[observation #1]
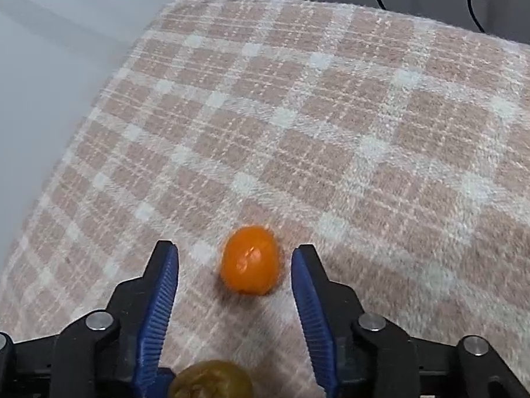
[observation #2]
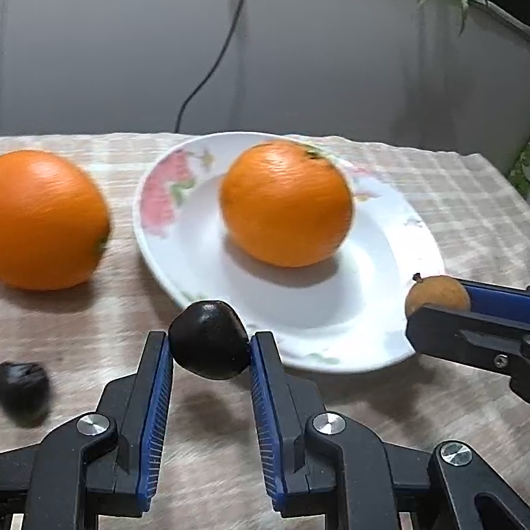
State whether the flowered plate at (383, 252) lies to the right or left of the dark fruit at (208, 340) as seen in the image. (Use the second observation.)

right

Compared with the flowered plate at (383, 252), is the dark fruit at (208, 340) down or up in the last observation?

down

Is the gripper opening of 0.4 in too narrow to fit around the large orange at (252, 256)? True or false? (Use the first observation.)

true

